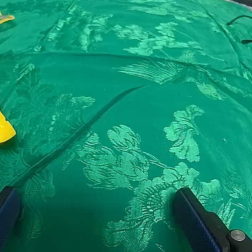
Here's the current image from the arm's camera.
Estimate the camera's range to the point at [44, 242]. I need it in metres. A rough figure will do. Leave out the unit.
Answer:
0.09
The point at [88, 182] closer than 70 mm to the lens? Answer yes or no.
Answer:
No.
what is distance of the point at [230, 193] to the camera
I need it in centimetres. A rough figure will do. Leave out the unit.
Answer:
12
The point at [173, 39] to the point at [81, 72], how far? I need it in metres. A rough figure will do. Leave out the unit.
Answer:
0.13
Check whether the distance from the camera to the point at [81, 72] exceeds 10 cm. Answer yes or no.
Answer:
Yes.
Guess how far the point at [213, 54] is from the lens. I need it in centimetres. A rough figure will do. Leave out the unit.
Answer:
23
